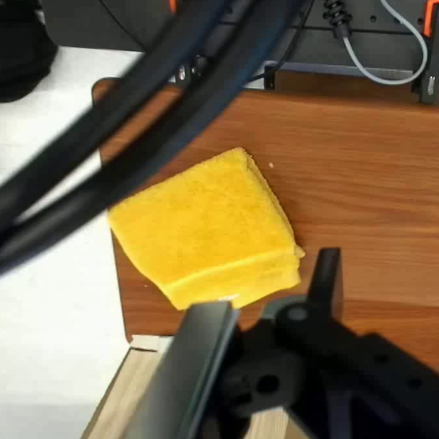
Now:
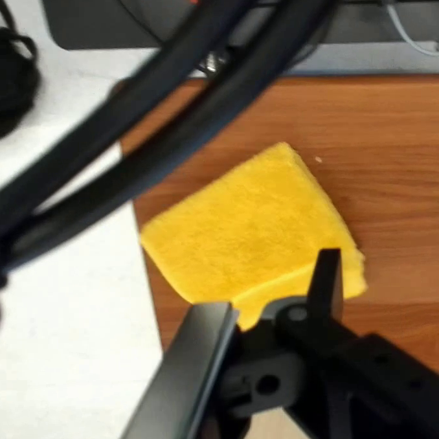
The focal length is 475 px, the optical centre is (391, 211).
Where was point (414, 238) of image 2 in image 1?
[354, 243]
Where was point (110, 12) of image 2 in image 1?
[98, 17]
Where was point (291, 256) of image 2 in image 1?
[236, 247]
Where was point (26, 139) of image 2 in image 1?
[42, 102]
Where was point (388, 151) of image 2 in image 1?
[335, 164]
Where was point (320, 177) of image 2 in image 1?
[271, 181]
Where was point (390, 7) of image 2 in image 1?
[344, 39]
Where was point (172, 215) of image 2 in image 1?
[137, 200]
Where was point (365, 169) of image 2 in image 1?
[313, 178]
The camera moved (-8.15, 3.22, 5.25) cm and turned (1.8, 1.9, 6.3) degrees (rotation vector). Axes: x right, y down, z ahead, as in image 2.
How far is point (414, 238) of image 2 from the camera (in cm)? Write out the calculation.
Same point in image 1: (354, 243)
Lens distortion: small
Without the rotation = (354, 243) rotated by (-1.8, -1.9, -6.3) degrees = (343, 263)
Parallax in x = 343 - 414 = -71 px
Pixels from centre = 343 - 391 = -48 px
Depth = (focal length * move right - pixels from centre * move ahead) / parallax = (475 * (-8.15) - (-48) * 5.25) / (-71) = (-3871.25 - (-252)) / (-71) = -3619.25 / (-71) = 51.0 cm
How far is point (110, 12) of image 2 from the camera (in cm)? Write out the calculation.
Same point in image 1: (98, 17)
Lens distortion: small
Without the rotation = (98, 17) rotated by (-1.8, -1.9, -6.3) degrees = (60, 64)
Parallax in y = 64 - 12 = 52 px
Pixels from centre = 64 - 211 = -147 px
Depth = (focal length * move down - pixels from centre * move ahead) / parallax = (475 * 3.22 - (-147) * 5.25) / 52 = (1529.5 - (-771.75)) / 52 = 2301.25 / 52 = 44.3 cm
